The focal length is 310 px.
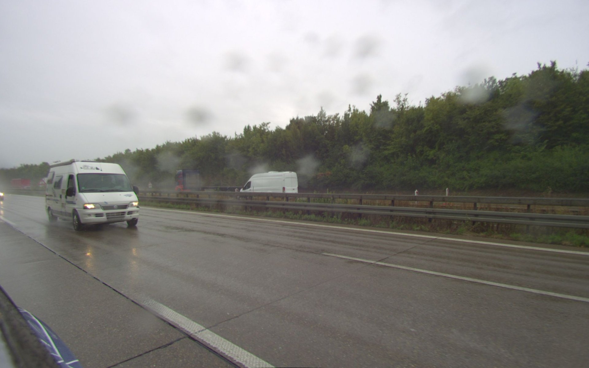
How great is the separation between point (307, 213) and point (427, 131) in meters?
26.0

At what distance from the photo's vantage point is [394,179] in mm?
36135

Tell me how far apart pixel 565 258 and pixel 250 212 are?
12.5m

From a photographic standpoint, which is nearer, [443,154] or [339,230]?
[339,230]

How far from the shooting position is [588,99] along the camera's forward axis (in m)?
28.2

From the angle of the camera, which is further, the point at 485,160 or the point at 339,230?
the point at 485,160

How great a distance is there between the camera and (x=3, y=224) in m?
12.9

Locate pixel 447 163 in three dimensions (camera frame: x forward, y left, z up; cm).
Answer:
(3331, -1717, 206)

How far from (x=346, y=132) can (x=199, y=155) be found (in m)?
39.8

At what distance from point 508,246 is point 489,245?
0.42m

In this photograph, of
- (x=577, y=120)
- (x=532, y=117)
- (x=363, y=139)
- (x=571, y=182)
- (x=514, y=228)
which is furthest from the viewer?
(x=363, y=139)

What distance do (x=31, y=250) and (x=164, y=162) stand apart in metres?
74.9

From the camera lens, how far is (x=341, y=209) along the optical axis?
40.3ft

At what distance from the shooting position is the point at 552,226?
7.93m

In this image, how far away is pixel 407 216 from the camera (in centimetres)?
1047

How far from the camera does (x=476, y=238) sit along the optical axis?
28.8ft

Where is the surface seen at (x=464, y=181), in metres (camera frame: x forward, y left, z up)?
(31.95, -18.24, 0.13)

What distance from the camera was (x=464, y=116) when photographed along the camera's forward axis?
3319 centimetres

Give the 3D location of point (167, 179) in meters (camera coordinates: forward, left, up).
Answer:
(72.23, 28.78, 0.72)

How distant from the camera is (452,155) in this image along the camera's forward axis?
33.7 meters

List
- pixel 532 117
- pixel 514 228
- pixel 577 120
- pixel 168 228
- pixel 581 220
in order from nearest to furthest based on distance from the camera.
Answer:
1. pixel 581 220
2. pixel 514 228
3. pixel 168 228
4. pixel 577 120
5. pixel 532 117

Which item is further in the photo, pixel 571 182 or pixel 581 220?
pixel 571 182

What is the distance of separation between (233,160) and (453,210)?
54914 millimetres
